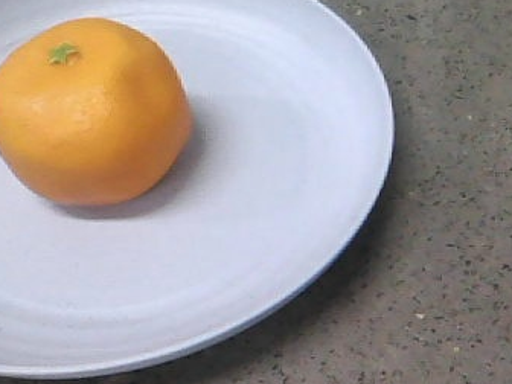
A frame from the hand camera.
Question: need width of the orange at pixel (89, 116)
Answer: 0.071 meters

